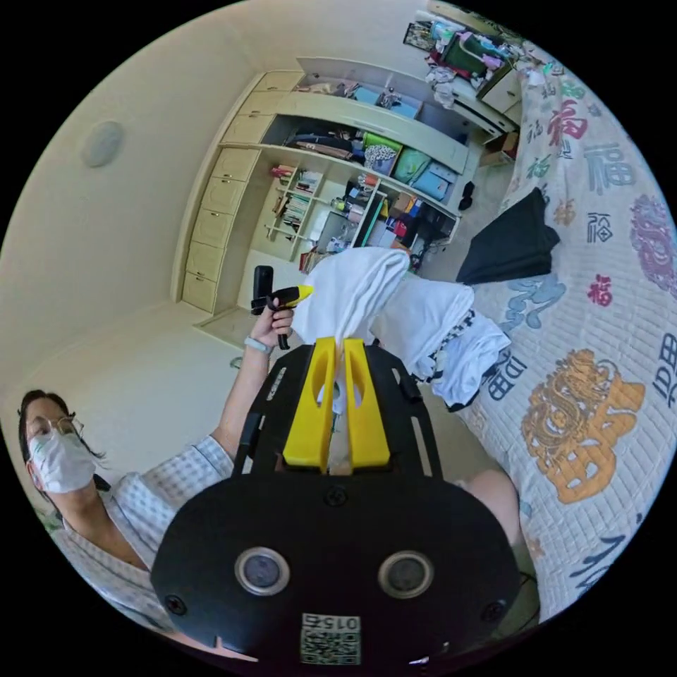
**I'd like the distance from the camera to the point at column 258, row 190. I need it in meters. Answer in JSON.**
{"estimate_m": 2.03}

**Please compare the point at column 278, row 271 and the point at column 213, row 216 and say which is nearer to the camera. Answer in JSON.**
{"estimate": "point at column 213, row 216"}

**Please tell me the depth of the point at column 333, row 225 as seen from the camera. I need it in meters. Answer in JSON.**
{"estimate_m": 2.26}

**Is it the point at column 436, row 380 or the point at column 374, row 425 that's closer to the camera? Answer in JSON.**
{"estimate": "point at column 374, row 425"}

**Please estimate how far the point at column 258, row 190 lies from the point at column 185, row 278. I need it in meters. Answer in JSON.**
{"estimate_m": 1.62}

**Need depth of the point at column 185, row 278 from the camera. I need it in meters. Answer in JSON.**
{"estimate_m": 2.31}

